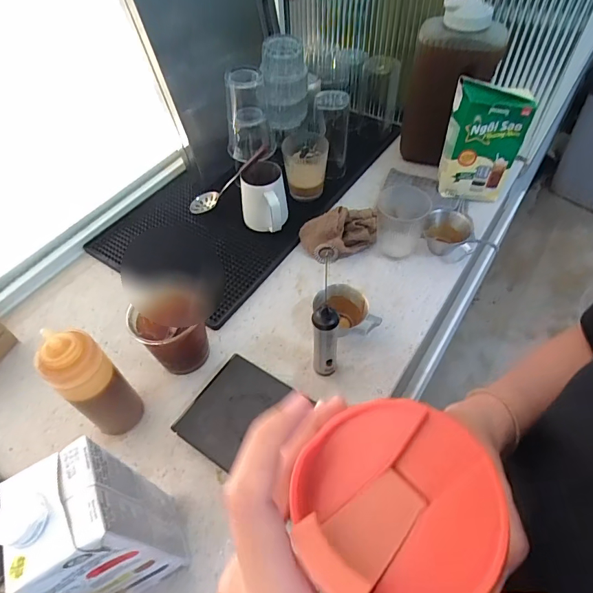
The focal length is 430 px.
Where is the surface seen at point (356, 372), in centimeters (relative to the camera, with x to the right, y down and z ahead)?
(7.9, 10.0, 55.9)

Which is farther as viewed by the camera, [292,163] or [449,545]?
[292,163]

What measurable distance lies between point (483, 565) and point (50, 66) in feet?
3.037

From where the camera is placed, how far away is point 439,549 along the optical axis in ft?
0.492

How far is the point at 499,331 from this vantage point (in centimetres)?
139.4

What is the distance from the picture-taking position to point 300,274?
0.651 meters

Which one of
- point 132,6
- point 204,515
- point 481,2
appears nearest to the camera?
point 204,515

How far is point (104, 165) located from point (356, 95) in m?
0.534

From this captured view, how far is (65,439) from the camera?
1.724 ft

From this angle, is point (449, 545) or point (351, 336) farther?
point (351, 336)

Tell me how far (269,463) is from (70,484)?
0.736 feet

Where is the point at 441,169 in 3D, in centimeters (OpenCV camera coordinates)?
(23.8, -20.9, 70.2)

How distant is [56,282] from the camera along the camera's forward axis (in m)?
0.653

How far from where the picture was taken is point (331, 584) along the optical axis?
0.431 feet

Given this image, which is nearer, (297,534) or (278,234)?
(297,534)

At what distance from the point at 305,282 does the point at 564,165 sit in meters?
1.464

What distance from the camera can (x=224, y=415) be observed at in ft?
1.639

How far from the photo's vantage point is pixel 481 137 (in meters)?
0.644

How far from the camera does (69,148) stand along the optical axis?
2.854 ft

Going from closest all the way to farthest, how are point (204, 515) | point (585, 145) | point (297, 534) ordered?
point (297, 534) → point (204, 515) → point (585, 145)

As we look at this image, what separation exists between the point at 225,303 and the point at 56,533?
378mm

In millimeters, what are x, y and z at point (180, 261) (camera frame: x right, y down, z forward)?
(-185, -55, 681)

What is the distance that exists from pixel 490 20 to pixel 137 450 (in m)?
0.763
